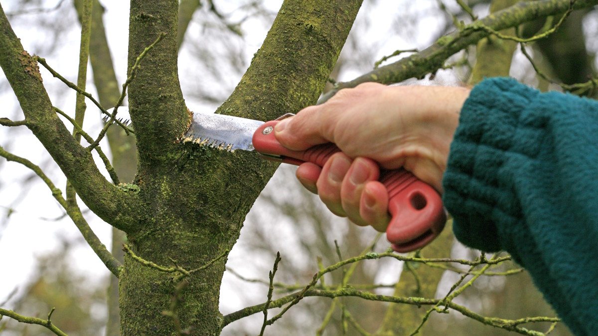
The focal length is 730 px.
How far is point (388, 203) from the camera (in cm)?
55.0
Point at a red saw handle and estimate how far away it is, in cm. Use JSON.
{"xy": [398, 183], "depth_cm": 55.6}
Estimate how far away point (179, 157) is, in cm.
61.2
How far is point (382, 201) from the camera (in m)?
0.549
